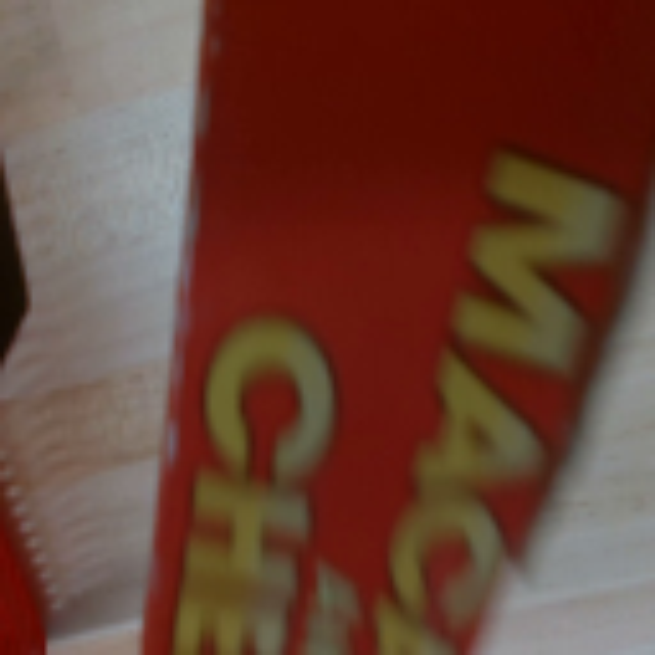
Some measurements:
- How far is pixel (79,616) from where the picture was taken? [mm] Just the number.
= 296
